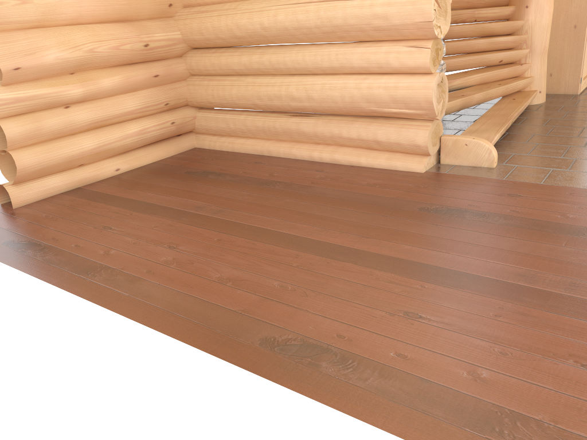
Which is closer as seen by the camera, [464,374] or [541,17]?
[464,374]

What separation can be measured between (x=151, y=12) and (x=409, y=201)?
12.1 feet

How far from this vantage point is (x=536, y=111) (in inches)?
263

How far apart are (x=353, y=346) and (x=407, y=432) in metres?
0.57

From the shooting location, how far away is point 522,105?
615 cm

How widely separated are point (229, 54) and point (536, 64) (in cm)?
420

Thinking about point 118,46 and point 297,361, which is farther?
point 118,46

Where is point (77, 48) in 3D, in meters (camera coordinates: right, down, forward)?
(-2.10, -1.67, 4.94)

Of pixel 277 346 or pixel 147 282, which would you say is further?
pixel 147 282

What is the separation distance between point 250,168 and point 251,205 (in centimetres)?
113

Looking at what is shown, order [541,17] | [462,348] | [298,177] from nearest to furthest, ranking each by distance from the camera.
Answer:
[462,348] < [298,177] < [541,17]

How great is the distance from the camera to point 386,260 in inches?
126

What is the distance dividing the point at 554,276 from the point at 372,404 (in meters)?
1.46

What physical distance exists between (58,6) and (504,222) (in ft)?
14.5

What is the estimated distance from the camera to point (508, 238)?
3343 millimetres

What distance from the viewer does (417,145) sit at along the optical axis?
471 centimetres

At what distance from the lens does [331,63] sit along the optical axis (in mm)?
4952

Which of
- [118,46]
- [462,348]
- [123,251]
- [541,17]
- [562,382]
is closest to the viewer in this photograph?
[562,382]

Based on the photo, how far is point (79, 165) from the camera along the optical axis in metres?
5.32

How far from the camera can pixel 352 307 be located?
2.75m

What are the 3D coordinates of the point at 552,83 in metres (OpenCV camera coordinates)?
(3.87, -2.04, 7.59)

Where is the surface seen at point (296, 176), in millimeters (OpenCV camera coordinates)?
(31, -430, 4989)

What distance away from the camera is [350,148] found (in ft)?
17.1
